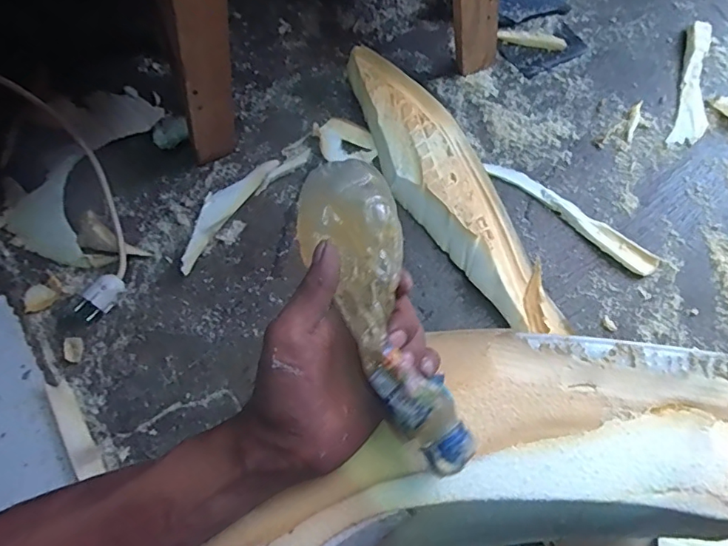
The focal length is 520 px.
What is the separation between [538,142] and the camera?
73.8cm

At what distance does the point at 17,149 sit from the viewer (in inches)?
28.16

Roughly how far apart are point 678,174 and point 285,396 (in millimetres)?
677

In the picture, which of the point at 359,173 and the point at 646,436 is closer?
the point at 359,173

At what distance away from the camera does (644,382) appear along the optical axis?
39.7 cm

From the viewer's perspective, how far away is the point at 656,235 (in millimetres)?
687

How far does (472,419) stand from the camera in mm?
362

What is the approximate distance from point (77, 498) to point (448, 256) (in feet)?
1.587

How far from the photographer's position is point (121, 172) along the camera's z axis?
0.728 metres

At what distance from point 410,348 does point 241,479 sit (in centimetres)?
12.5

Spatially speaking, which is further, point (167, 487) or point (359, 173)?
point (359, 173)

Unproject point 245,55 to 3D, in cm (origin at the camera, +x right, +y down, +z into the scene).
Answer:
(-17.8, -32.9, 79.6)

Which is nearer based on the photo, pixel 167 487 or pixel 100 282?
pixel 167 487

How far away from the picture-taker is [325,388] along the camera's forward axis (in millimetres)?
314

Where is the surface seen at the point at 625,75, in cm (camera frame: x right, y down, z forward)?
(39.9, -30.1, 77.2)

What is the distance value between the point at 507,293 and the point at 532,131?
267 millimetres

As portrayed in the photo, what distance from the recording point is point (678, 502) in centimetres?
36.9

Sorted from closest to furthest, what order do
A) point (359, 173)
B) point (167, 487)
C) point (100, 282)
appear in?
point (167, 487)
point (359, 173)
point (100, 282)

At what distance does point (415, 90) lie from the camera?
2.453 ft

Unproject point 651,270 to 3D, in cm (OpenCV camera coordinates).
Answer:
(37.7, -0.3, 66.2)

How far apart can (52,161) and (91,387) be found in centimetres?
29.8

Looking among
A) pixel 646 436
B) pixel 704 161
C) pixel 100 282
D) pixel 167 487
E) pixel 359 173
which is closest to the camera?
pixel 167 487

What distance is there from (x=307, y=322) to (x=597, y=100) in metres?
0.659
